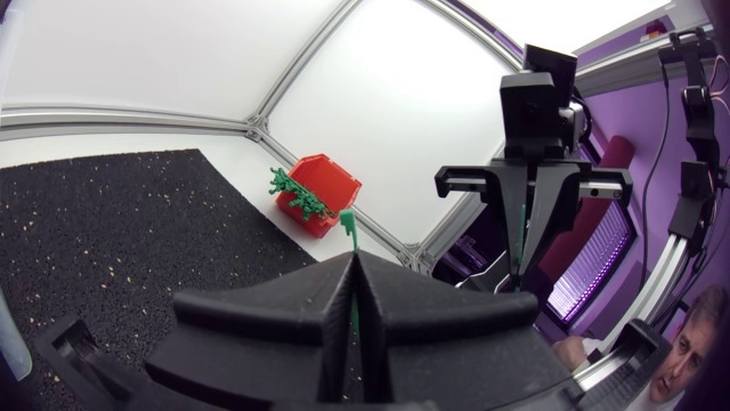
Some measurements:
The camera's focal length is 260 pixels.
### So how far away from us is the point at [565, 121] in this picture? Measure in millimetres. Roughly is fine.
~178 mm

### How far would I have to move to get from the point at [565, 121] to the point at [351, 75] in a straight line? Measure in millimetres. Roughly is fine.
~708 mm

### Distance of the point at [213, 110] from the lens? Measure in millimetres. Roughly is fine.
~625 mm

